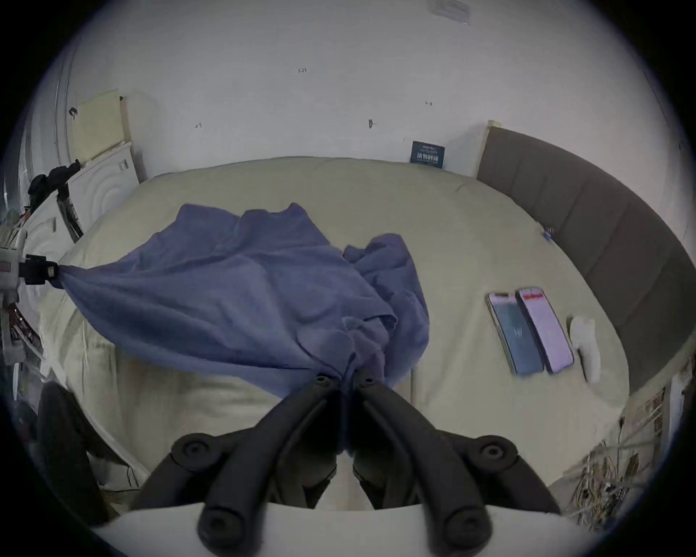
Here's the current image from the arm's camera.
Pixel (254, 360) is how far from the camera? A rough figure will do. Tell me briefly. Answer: The camera's distance to pixel (254, 360) comes out to 7 inches.
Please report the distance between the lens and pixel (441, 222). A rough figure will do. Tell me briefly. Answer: The depth at pixel (441, 222) is 17 inches.
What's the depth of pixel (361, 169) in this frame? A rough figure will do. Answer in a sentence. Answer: Seen from the camera, pixel (361, 169) lies at a depth of 29 inches.
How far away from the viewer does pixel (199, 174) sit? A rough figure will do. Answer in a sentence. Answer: Relative to the camera, pixel (199, 174) sits at a depth of 30 inches.
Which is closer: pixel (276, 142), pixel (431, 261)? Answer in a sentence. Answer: Checking pixel (276, 142) against pixel (431, 261), the one with less depth is pixel (431, 261).
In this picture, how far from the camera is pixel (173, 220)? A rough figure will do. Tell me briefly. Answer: Pixel (173, 220) lies at roughly 16 inches from the camera.
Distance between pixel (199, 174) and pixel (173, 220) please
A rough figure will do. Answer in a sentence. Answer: The real-world distance between pixel (199, 174) and pixel (173, 220) is approximately 23 inches.
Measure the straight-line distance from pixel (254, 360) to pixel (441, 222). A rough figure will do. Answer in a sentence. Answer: The direct distance between pixel (254, 360) and pixel (441, 222) works out to 18 inches.
